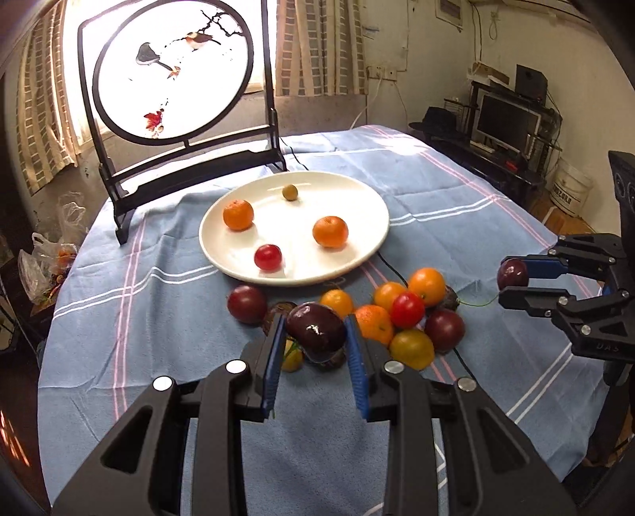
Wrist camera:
Between pixel (259,461) and pixel (397,129), the object deeper in the scene is pixel (397,129).
By my estimate, pixel (329,101) is 102 cm from the camera.
Seen from the camera, pixel (415,135) lies at a depth of 122 cm.
